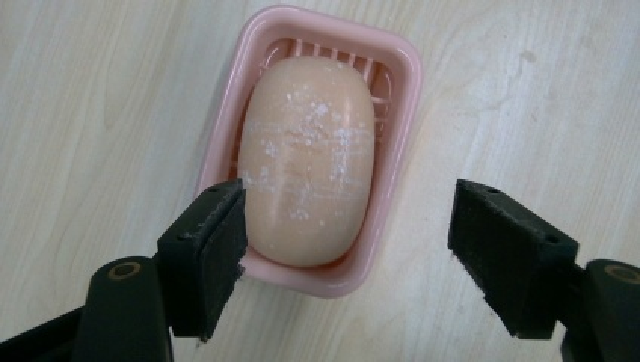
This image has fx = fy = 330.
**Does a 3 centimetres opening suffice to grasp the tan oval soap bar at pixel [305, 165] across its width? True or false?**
False.

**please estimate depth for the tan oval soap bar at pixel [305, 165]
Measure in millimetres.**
132 millimetres.

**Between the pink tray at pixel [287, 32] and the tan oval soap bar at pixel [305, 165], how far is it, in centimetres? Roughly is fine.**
7 centimetres.

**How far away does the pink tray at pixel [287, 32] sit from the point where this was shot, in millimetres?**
152 millimetres.

